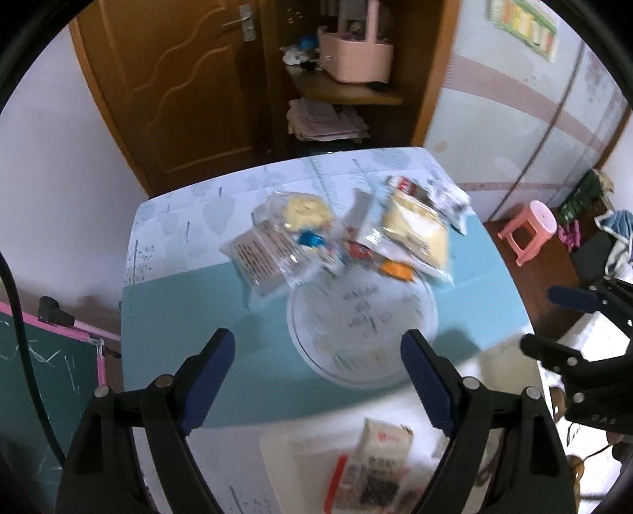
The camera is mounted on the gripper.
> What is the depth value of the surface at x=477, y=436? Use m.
0.045 metres.
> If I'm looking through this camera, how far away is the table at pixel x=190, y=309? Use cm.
31.2 centimetres.
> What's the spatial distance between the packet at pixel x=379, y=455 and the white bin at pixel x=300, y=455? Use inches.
3.6 inches.
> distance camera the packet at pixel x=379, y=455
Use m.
0.212 metres.
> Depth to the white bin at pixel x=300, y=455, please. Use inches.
8.8 inches.
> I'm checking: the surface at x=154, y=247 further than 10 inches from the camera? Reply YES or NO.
YES.
